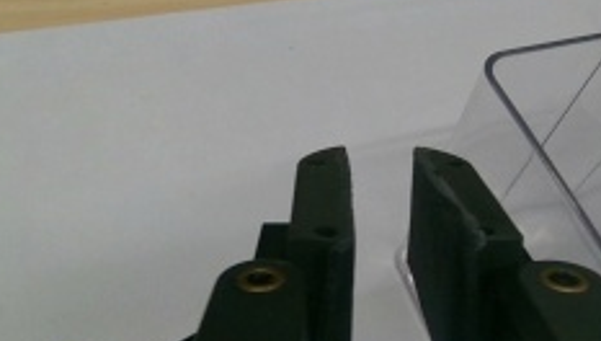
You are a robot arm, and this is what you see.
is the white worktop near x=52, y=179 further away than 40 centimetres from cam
Nope
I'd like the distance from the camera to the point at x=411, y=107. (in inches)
10 inches
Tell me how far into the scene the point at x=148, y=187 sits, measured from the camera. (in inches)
9 inches
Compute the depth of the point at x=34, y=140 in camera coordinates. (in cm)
23 centimetres
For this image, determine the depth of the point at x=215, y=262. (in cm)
21 centimetres
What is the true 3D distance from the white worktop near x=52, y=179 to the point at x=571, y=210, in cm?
19 centimetres
